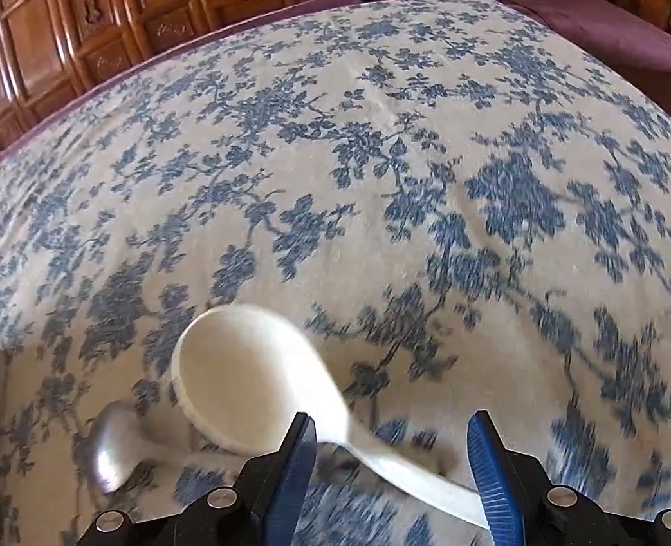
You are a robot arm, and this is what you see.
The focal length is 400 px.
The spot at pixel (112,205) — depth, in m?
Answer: Approx. 0.270m
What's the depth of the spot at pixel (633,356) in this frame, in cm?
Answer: Approx. 12.9cm
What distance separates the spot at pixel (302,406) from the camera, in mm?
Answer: Approx. 128mm
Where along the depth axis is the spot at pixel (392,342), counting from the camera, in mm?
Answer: Approx. 157mm
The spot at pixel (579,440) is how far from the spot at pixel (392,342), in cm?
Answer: Approx. 8.5cm
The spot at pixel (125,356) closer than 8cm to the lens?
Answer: No
